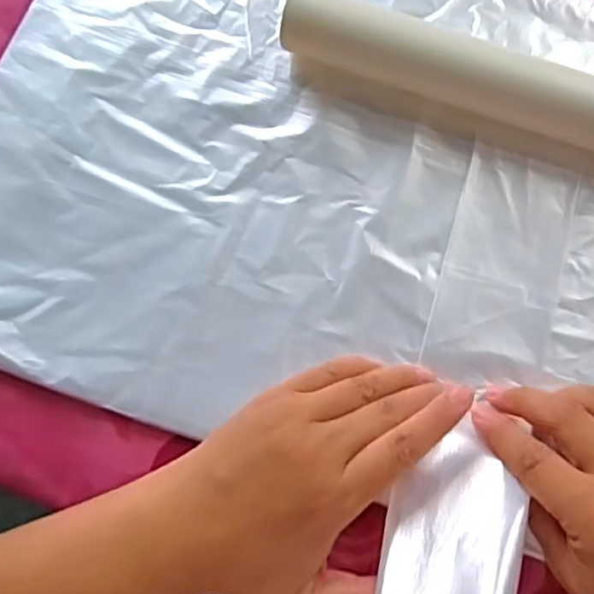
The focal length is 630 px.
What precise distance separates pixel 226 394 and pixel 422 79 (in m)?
0.198

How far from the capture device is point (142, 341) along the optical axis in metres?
0.357

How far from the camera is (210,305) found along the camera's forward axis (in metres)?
0.352

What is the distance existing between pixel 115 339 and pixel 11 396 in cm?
5.5

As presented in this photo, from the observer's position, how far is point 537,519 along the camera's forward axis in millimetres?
281

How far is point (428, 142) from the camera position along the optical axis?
1.122 ft

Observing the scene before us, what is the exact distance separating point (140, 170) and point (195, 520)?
18.2 centimetres

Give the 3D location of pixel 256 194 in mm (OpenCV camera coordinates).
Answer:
(-20, -60, 355)

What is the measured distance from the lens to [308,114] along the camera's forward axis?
0.354 metres

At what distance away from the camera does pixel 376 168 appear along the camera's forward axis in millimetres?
345

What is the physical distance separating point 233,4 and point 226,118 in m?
0.073

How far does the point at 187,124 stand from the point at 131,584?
0.222m

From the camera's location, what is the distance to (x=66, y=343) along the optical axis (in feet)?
1.186

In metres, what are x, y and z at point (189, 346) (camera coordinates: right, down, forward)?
(-0.051, 0.020, 0.351)

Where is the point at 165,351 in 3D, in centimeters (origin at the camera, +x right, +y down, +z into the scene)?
(-6.2, 2.3, 35.3)

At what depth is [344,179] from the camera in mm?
346

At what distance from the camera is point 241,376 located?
1.126 feet

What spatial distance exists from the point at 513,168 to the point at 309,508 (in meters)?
0.198
